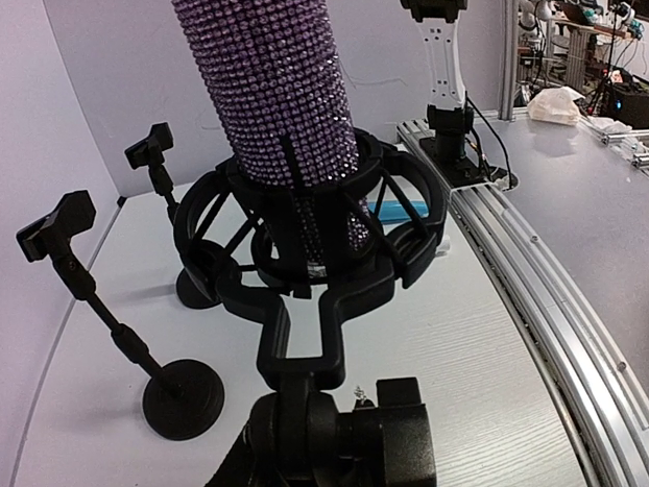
Prompt: I'm trying to tell which is farther from the camera, the spot at column 477, row 162 or the spot at column 594, row 284.
Response: the spot at column 477, row 162

Prompt: Is the spot at column 103, row 137 in front of the spot at column 40, row 370, as seen from the camera? Reply YES or NO.
Response: NO

Prompt: The spot at column 296, row 95 — depth? Use centimeters.
Response: 8.0cm

